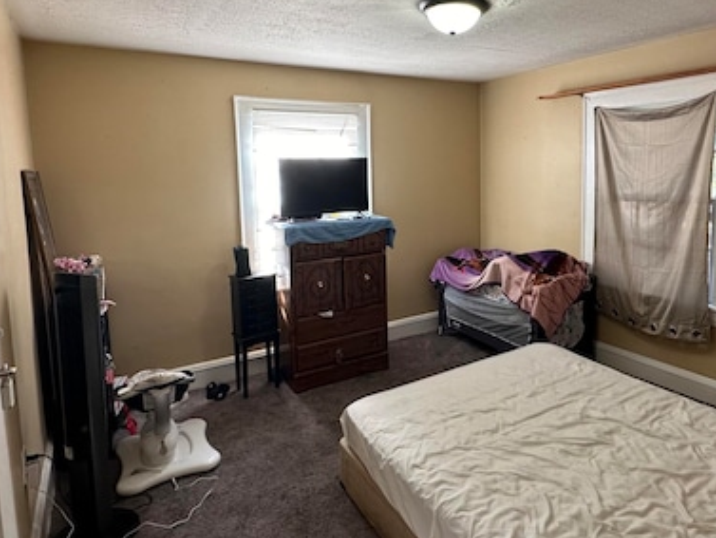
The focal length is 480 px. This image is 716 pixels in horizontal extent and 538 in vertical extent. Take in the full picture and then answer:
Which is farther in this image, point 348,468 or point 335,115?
point 335,115

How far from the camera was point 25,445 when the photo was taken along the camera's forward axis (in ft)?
7.01

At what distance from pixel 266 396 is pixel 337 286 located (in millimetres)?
881

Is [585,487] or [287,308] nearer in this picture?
[585,487]

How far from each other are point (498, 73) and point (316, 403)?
3.02 meters

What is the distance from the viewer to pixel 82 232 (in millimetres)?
3235

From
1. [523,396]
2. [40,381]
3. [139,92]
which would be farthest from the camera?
[139,92]

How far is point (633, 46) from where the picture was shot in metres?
2.96

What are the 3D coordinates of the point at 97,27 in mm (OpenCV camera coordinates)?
(-1401, -1332, 2632)

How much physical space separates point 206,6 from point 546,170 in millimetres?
2835

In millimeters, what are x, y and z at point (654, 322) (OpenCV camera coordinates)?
(2023, 348, 3118)

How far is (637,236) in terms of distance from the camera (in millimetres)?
3146

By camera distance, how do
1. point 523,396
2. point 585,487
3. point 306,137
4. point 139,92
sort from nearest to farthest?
point 585,487 < point 523,396 < point 139,92 < point 306,137

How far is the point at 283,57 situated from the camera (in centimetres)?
332

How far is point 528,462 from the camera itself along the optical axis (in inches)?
70.2

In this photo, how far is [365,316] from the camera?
3681 mm

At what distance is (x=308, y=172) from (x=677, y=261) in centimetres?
261

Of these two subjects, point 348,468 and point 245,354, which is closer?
point 348,468

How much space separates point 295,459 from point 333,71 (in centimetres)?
278

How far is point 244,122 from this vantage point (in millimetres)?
3523

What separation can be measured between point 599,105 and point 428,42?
1397 millimetres

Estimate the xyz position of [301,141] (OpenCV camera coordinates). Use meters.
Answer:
(-0.43, -1.03, 3.76)

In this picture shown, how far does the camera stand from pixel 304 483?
2537 mm
